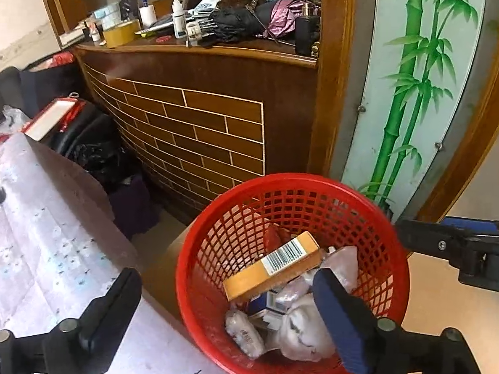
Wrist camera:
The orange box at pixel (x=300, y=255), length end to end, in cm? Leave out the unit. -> 10.4
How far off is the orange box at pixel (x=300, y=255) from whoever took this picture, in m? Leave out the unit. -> 0.242
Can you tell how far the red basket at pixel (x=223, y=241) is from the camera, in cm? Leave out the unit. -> 27.8
